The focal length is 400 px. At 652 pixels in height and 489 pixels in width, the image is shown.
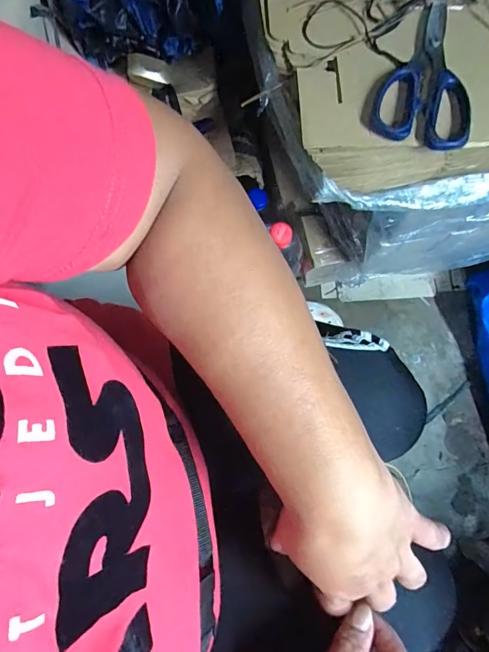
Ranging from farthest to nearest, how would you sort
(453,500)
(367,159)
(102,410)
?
(453,500) → (367,159) → (102,410)

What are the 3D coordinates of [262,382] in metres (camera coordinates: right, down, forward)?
(0.009, 0.028, 0.200)

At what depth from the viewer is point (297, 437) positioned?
20.0 cm

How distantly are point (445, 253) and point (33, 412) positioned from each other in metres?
0.561

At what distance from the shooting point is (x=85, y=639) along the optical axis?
0.495 feet

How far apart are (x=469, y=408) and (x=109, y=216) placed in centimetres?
77.7

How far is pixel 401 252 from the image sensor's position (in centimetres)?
53.1

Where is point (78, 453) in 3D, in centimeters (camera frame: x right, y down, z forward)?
(-6.2, 4.8, 14.8)

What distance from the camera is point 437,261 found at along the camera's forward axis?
57.5 cm

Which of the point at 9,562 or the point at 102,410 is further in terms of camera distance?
the point at 102,410

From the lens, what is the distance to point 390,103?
35.8 centimetres

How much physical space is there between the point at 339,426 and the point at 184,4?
0.478 meters

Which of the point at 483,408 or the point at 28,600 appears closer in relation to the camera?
the point at 28,600

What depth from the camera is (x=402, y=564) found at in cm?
25.6

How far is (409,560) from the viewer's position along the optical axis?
0.848 ft

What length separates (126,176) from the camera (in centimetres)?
17.0

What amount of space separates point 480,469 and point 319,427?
0.691m

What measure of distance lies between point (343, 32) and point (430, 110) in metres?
0.113

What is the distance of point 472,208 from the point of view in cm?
42.0

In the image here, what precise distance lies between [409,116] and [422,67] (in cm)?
5.4

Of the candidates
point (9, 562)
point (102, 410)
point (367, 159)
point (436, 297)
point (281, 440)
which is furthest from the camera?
point (436, 297)

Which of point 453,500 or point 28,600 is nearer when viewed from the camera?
point 28,600

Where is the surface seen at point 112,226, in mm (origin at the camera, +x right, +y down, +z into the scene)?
(-57, -43, 171)
